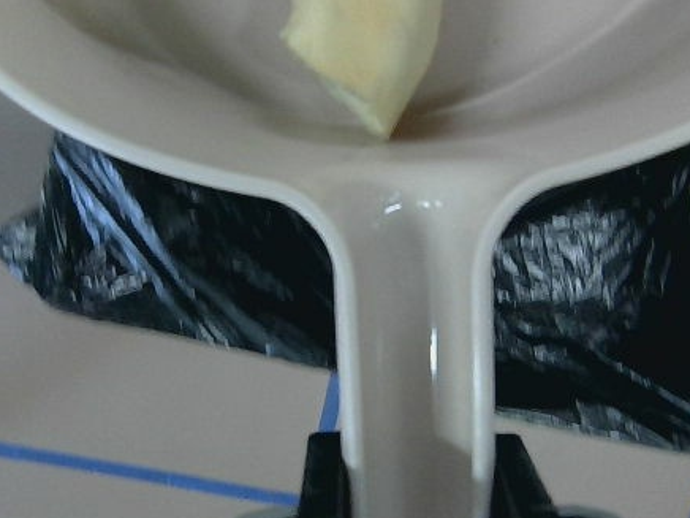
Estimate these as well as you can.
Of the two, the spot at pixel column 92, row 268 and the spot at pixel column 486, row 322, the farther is the spot at pixel column 92, row 268.
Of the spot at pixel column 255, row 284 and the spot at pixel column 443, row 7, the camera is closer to the spot at pixel column 443, row 7.
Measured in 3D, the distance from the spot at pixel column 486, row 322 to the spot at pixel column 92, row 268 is 7.5 in.
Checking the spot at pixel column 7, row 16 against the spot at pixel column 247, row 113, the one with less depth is the spot at pixel column 7, row 16.
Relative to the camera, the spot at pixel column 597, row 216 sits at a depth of 10.4 in.
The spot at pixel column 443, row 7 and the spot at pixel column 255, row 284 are 5.0 in apart.
